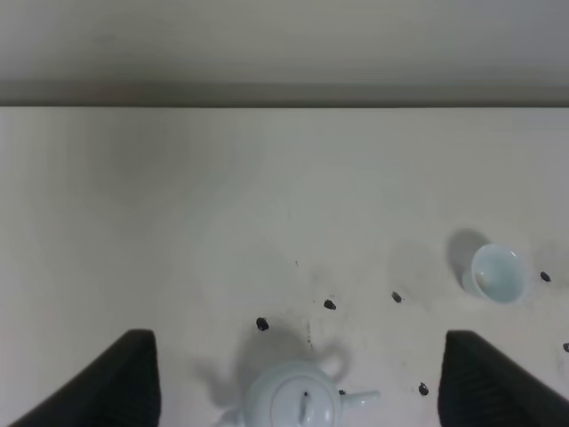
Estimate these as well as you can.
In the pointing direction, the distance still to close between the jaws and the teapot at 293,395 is 0.197 metres.
